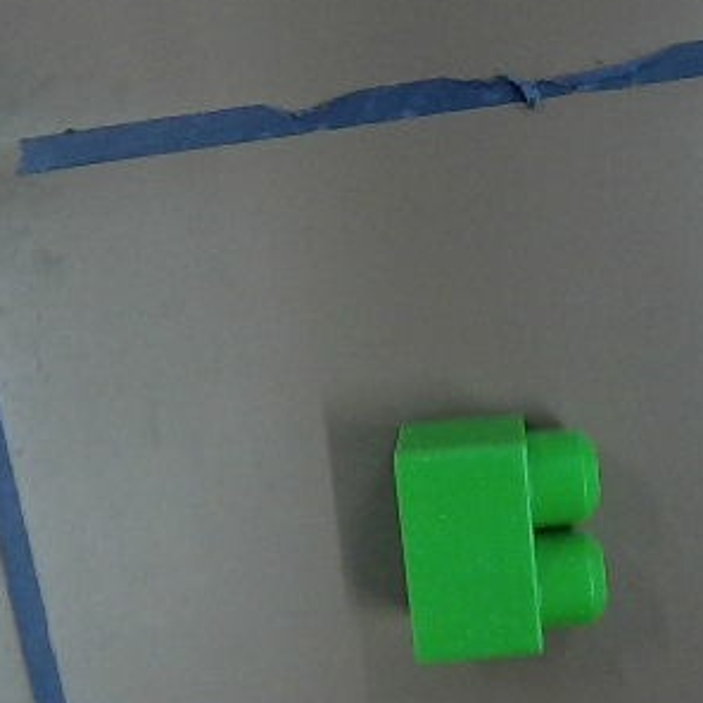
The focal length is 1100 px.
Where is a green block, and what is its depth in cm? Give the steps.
Location: (492, 492)
Edges: (492, 419), (512, 655)
Span in pixels = sqrt((512 - 492)^2 + (655 - 419)^2) = 237 px
True span: about 6.8 cm
Distance = focal length * true span / span in pixels = 1100 * 6.8 / 237 = 31.6 cm
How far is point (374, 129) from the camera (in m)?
0.319
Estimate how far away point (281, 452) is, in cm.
34.0
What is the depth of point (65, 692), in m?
0.357
